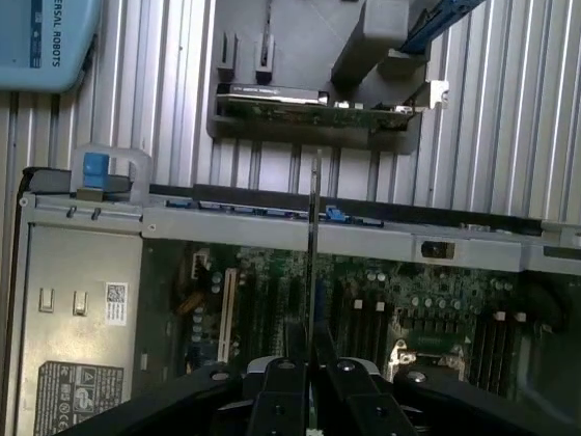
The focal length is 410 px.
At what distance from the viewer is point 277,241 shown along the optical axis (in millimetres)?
235

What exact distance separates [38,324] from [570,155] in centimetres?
48.4

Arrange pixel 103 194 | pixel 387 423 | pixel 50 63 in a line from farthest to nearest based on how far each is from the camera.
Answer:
1. pixel 50 63
2. pixel 103 194
3. pixel 387 423

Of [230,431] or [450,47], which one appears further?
[450,47]

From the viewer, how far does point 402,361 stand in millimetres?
396

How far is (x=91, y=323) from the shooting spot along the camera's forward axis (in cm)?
23.6

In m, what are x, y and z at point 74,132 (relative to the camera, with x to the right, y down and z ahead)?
(-0.211, -0.084, 0.388)

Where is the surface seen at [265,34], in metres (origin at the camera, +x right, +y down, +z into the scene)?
(-0.024, -0.176, 0.387)

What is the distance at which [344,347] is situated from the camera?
39.5cm

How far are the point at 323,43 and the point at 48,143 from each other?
0.934ft

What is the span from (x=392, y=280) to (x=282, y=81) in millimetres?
219

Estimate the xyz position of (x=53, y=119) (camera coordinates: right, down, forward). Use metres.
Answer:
(-0.232, -0.096, 0.387)

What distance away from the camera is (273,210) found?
38.8 centimetres

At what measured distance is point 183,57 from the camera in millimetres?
391

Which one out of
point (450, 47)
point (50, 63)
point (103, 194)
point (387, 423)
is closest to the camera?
point (387, 423)

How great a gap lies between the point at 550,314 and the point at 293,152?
278mm

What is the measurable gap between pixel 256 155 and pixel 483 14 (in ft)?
0.87

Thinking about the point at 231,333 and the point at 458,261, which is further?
the point at 231,333

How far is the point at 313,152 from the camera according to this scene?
403mm

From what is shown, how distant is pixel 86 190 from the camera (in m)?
0.23

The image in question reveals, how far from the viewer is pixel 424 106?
0.960 ft

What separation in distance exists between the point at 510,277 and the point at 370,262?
139 mm

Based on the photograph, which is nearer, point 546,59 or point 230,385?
point 230,385
